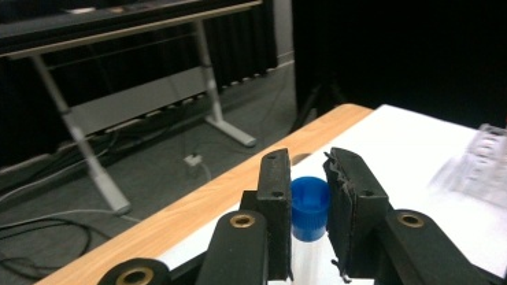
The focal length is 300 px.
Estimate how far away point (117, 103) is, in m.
1.516
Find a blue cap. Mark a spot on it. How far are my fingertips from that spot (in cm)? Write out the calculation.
Where the fingertips would meet: at (306, 184), depth ≈ 11.4 cm
Blue cap: at (310, 188), depth ≈ 9.5 cm
Ahead = object depth - fingertip depth = 9.5 - 11.4 = -1.9 cm
Right of the fingertips ≈ 0.0 cm
Down from the fingertips ≈ 0.0 cm
Total distance = √(ahead² + right² + down²) = √((-1.9)² + 0.0² + 0.0²) = 1.9 cm
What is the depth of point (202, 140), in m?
1.798
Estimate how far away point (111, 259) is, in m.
0.387
